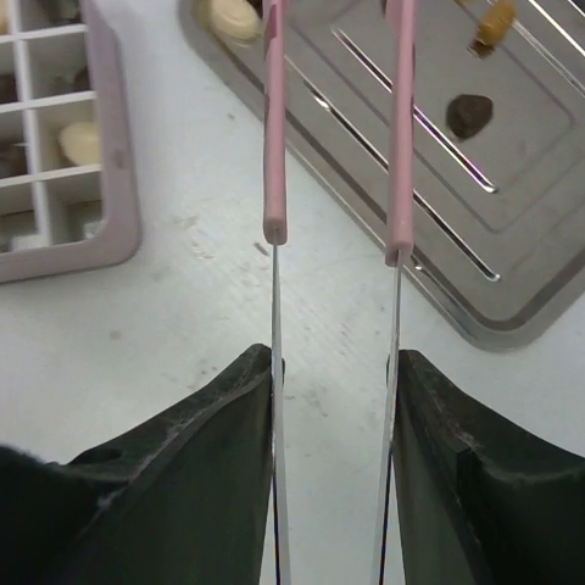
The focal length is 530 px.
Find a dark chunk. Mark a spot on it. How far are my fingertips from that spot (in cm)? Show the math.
Where the fingertips would meet: pixel (332, 356), depth ≈ 14.9 cm
Dark chunk: pixel (471, 109), depth ≈ 36.5 cm
Ahead = object depth - fingertip depth = 36.5 - 14.9 = 21.6 cm
Right of the fingertips ≈ 9.1 cm
Down from the fingertips ≈ -14.4 cm
Total distance = √(ahead² + right² + down²) = √(21.6² + 9.1² + (-14.4)²) = 27.5 cm
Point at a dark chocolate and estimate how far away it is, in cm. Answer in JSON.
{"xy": [4, 163], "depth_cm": 32.6}
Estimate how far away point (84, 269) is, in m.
0.35
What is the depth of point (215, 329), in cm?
34.8
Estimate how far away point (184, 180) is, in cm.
36.3
